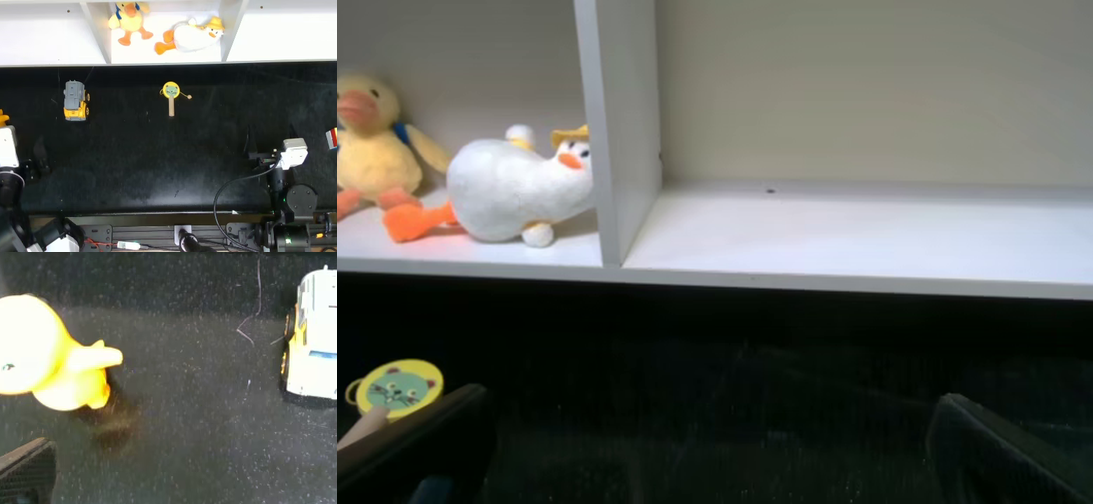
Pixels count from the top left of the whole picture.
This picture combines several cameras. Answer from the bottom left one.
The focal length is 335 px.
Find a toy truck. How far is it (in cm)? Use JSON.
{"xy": [324, 348], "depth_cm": 25.9}
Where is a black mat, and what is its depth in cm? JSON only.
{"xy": [180, 464], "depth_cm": 29.4}
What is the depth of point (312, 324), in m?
0.266
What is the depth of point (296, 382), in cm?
28.6
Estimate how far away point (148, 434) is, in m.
0.310
